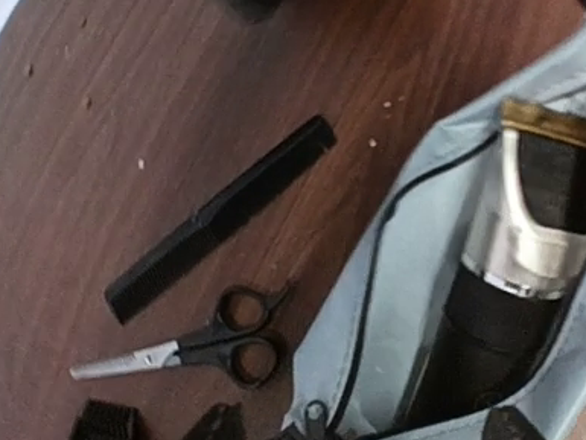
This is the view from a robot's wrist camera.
If the robot finishes with the gold-toothed blade and moves on to the grey zip pouch, is its sideways motion in the image to the right or left?
left
Suppose someone exchanges the positions of the gold-toothed blade and the grey zip pouch; where would the gold-toothed blade sit relative to the grey zip pouch in the photo, right or left?
left
Turn the image a quarter turn anticlockwise: which of the gold-toothed blade or the grey zip pouch is then nearer the left-hand edge?
the gold-toothed blade
